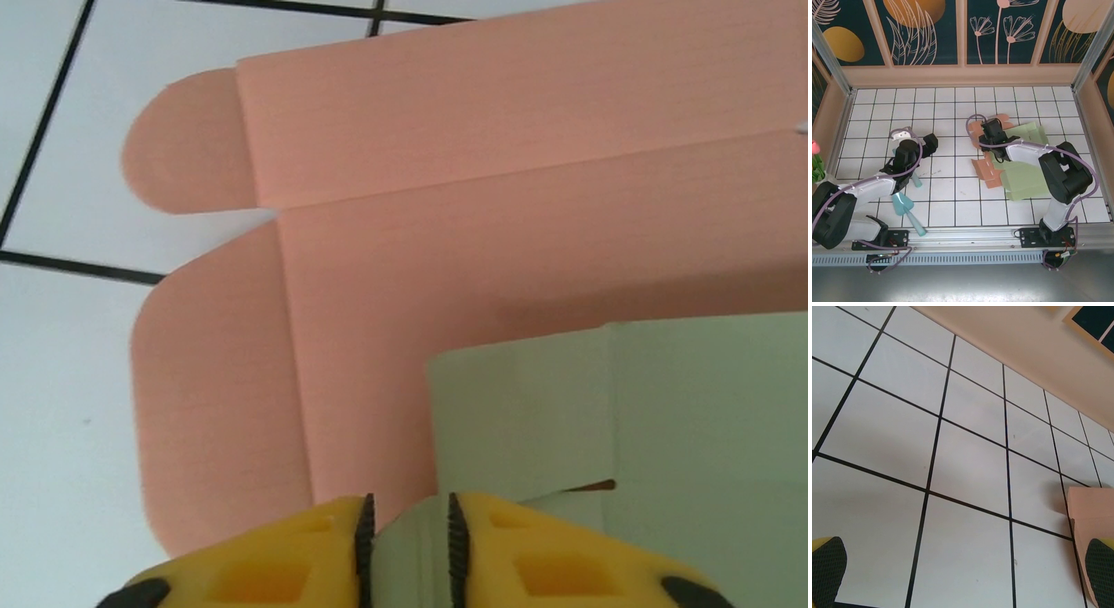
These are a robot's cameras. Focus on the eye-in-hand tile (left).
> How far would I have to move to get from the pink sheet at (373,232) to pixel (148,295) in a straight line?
68 millimetres
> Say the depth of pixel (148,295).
157 millimetres
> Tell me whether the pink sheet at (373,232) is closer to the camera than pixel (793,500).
no
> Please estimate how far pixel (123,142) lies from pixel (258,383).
90 millimetres
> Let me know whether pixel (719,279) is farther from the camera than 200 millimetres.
no
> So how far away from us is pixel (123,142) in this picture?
172 millimetres
